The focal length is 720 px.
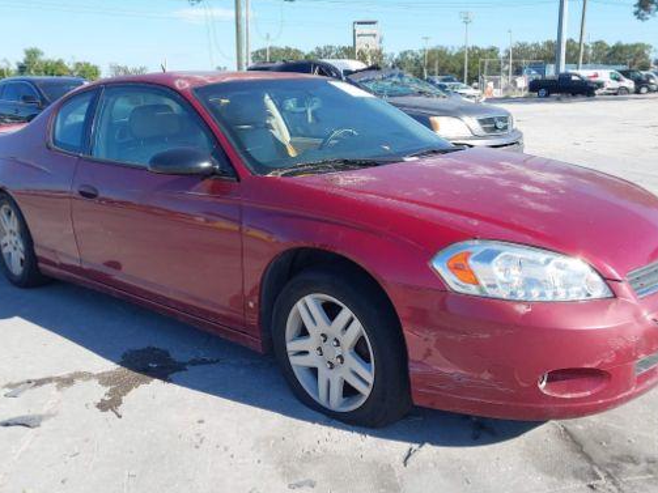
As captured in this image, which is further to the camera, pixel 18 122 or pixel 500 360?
pixel 18 122

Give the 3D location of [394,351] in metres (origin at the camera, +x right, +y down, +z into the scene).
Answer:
(0.27, 0.43, 2.96)

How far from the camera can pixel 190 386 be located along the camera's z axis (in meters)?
3.71

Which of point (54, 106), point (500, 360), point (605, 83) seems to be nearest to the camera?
point (500, 360)

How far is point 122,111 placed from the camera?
4.44 meters

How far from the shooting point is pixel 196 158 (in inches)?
139

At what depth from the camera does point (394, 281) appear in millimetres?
2862

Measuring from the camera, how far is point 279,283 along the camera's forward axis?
3408 mm

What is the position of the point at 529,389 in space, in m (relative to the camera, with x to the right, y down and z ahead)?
(0.76, 0.54, 2.71)

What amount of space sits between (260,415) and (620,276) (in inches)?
67.8

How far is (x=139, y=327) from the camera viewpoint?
4.58 m

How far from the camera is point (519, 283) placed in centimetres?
270

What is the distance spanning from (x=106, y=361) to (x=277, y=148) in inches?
61.7

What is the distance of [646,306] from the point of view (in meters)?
2.75

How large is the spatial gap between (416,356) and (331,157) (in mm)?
1259

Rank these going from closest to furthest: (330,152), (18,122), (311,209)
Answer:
(311,209) < (330,152) < (18,122)

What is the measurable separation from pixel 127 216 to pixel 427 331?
2.05m

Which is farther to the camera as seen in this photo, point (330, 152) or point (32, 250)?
point (32, 250)

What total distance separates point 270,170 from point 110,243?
4.38 ft

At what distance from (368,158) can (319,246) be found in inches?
31.9

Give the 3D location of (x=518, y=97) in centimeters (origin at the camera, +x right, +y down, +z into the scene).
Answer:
(1393, -1095, 5238)

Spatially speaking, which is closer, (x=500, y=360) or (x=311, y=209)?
(x=500, y=360)

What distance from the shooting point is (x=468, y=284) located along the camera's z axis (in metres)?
2.74
